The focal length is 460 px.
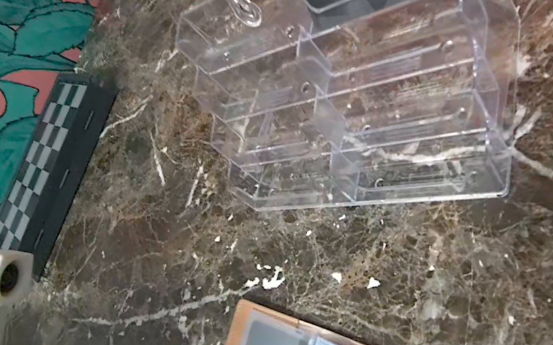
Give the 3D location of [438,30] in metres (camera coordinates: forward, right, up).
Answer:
(0.220, 0.081, 0.065)

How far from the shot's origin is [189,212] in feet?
1.41

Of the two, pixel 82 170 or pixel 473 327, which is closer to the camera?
pixel 473 327

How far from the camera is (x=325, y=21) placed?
0.26 meters

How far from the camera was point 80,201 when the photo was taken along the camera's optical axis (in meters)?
0.61

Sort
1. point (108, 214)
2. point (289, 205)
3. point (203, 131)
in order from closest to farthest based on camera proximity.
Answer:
point (289, 205)
point (203, 131)
point (108, 214)

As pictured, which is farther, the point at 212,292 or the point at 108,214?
the point at 108,214

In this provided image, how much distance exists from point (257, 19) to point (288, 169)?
106 mm

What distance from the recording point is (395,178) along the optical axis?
279 mm

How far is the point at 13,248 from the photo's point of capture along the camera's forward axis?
60.4cm

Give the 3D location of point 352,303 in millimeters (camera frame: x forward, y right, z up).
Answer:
(272, 48, -75)

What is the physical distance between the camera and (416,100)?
28.9cm

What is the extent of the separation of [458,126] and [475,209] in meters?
0.05

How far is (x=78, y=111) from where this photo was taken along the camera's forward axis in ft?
2.01

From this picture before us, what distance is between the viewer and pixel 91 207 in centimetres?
57.8

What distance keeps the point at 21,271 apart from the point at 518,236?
1.015ft

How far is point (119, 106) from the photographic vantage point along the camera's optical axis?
62.4 cm

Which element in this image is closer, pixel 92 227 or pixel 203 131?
pixel 203 131

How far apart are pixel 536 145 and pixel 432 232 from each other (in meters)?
0.07

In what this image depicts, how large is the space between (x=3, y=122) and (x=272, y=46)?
62.2 cm

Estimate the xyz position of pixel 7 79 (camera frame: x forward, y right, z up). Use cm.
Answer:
(77.9, -40.3, 12.9)

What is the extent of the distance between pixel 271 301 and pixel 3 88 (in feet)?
2.10

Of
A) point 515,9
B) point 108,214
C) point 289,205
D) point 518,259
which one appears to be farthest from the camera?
point 108,214
